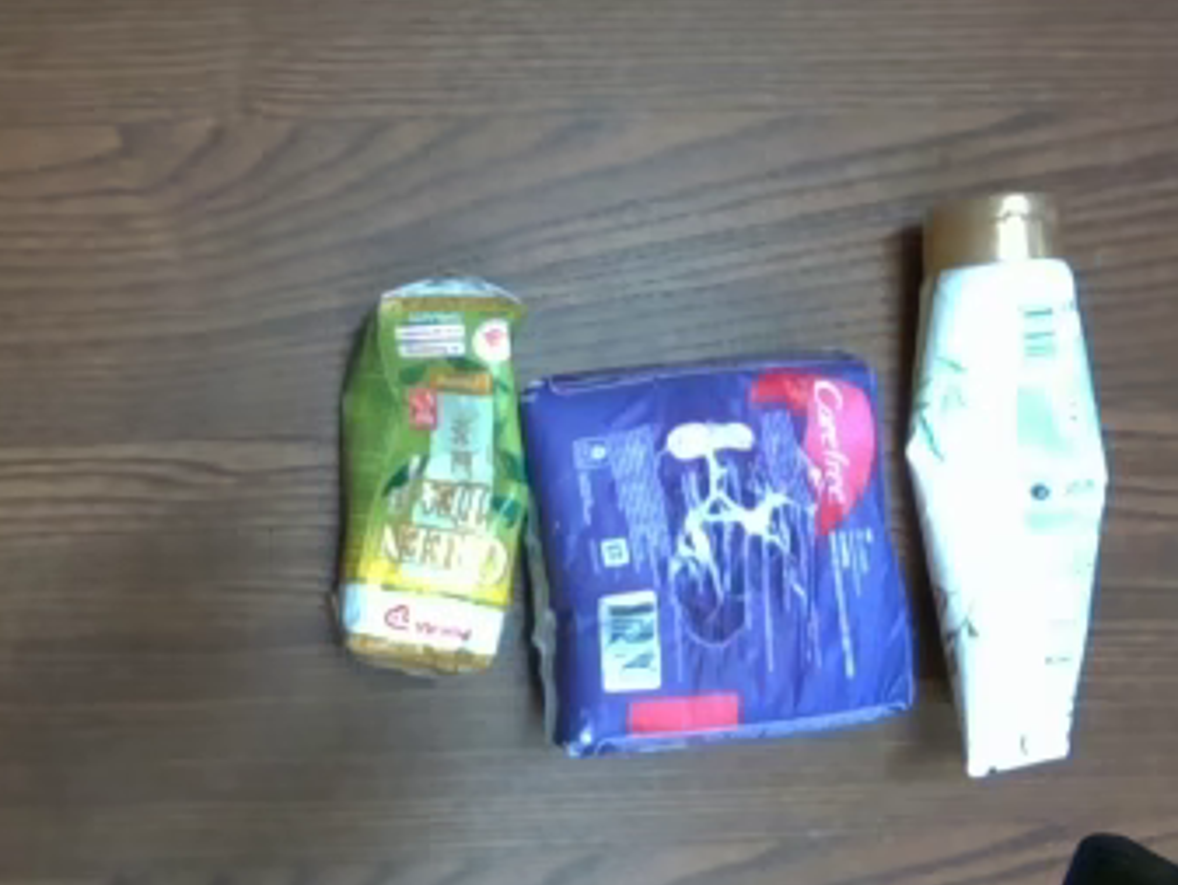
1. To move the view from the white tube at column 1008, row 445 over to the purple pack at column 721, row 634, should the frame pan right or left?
Left
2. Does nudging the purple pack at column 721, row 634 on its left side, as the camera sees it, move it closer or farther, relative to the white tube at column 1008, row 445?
Closer
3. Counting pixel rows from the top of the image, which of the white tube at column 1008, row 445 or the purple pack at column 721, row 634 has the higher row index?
The purple pack
